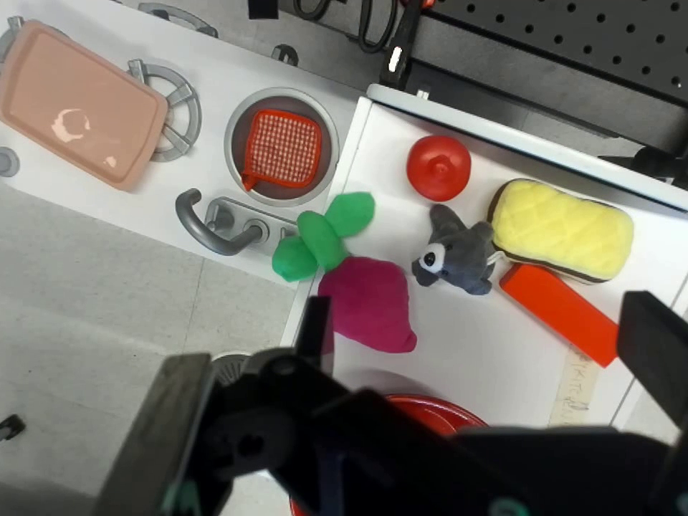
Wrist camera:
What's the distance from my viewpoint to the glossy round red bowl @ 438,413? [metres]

It's 0.345 metres away.

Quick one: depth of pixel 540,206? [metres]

Around 0.300 metres.

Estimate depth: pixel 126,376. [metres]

About 1.417 metres from the camera.

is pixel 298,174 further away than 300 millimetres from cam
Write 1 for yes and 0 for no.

1

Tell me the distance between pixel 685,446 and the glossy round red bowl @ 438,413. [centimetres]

Around 27.7 centimetres, point to point.

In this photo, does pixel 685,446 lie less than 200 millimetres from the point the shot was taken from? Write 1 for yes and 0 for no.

1

